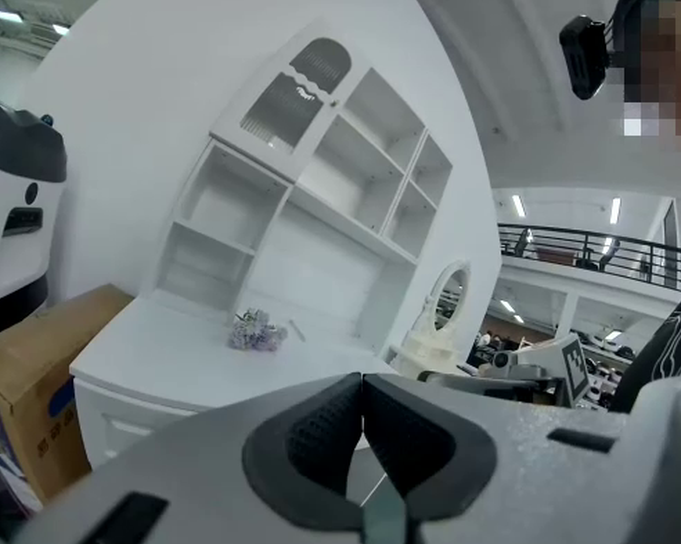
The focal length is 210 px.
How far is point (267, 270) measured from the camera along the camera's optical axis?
89.3 centimetres

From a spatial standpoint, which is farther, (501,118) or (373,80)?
(501,118)

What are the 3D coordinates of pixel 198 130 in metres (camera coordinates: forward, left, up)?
(0.556, 0.483, 0.472)

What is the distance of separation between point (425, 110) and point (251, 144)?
1.230 m

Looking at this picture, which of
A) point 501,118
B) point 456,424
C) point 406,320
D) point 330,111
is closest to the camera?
point 456,424

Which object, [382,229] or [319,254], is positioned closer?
[382,229]

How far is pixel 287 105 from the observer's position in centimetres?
56.5

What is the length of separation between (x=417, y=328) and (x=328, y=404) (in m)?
1.585

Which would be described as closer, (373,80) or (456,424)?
(456,424)

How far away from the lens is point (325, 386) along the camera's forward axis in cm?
9.0

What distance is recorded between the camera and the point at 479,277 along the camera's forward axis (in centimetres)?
197.3

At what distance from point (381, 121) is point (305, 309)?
1.061 metres

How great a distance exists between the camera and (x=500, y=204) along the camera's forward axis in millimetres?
4951

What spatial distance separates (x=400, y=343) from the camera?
1.466 meters

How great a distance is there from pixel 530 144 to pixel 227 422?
5.906 meters

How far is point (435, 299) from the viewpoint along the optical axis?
4.961ft

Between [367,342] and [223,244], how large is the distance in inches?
33.00

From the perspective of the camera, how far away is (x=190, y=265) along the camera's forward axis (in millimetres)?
729

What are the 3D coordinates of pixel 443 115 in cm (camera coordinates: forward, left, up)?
(121.9, -73.8, 116.4)

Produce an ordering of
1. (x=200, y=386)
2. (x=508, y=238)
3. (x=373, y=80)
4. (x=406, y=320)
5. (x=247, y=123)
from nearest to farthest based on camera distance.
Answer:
(x=200, y=386)
(x=247, y=123)
(x=373, y=80)
(x=406, y=320)
(x=508, y=238)

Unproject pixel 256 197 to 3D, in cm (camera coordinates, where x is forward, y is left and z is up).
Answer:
(81.6, 34.9, 30.9)

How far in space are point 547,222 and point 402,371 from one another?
590.1cm

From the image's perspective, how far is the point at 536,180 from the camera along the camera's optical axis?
148.44 inches
